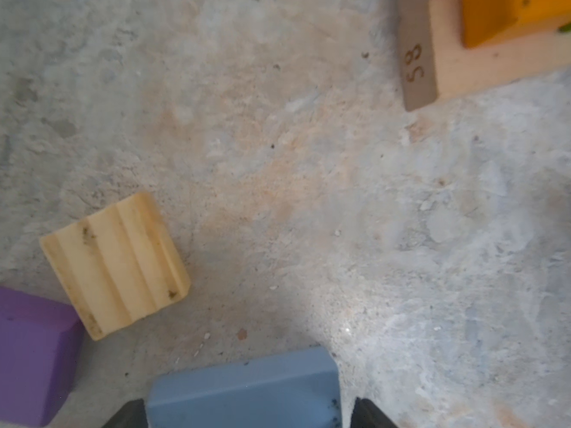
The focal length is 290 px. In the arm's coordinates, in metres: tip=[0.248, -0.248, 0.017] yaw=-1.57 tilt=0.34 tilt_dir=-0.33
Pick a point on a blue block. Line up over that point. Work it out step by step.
Blue block: at (243, 412)
Going straight down, the gripper lands at: (246, 416)
Error right in the picture ≈ -0.001 m
Error up in the picture ≈ 0.005 m
Picture right, in the arm's axes = (cos(yaw), sin(yaw)) = (cos(-1.57), sin(-1.57)) = (0.001, -1.000)
Picture up, in the arm's axes = (-sin(yaw), cos(yaw)) = (1.000, 0.001)
Move = error right × picture right + error up × picture up = -0.001 × (0.001, -1.000) + 0.005 × (1.000, 0.001) = (0.005, 0.001) m
Target = tip + move = (0.248, -0.248) + (0.005, 0.001) = (0.253, -0.247) m
Length of the move = √(0.005² + 0.001²) = 0.005 m
Lined up before moving (within 0.02 m)? 0.005 < 0.02, so yes
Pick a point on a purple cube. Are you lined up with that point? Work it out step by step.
Purple cube: at (6, 354)
Going straight down, the gripper lands at: (246, 416)
Error right in the picture ≈ -0.066 m
Error up in the picture ≈ 0.027 m
Picture right, in the arm's axes = (cos(yaw), sin(yaw)) = (cos(-1.57), sin(-1.57)) = (0.001, -1.000)
Picture up, in the arm's axes = (-sin(yaw), cos(yaw)) = (1.000, 0.001)
Move = error right × picture right + error up × picture up = -0.066 × (0.001, -1.000) + 0.027 × (1.000, 0.001) = (0.027, 0.066) m
Target = tip + move = (0.248, -0.248) + (0.027, 0.066) = (0.275, -0.182) m
Length of the move = √(0.027² + 0.066²) = 0.071 m
Lined up (within 0.02 m)? 0.071 ≥ 0.02, so no
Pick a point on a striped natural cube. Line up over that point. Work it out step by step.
Striped natural cube: at (114, 265)
Going straight down, the gripper lands at: (246, 416)
Error right in the picture ≈ -0.036 m
Error up in the picture ≈ 0.049 m
Picture right, in the arm's axes = (cos(yaw), sin(yaw)) = (cos(-1.57), sin(-1.57)) = (0.001, -1.000)
Picture up, in the arm's axes = (-sin(yaw), cos(yaw)) = (1.000, 0.001)
Move = error right × picture right + error up × picture up = -0.036 × (0.001, -1.000) + 0.049 × (1.000, 0.001) = (0.049, 0.036) m
Target = tip + move = (0.248, -0.248) + (0.049, 0.036) = (0.297, -0.212) m
Length of the move = √(0.049² + 0.036²) = 0.061 m
Lined up before moving (within 0.02 m)? 0.061 ≥ 0.02, so no
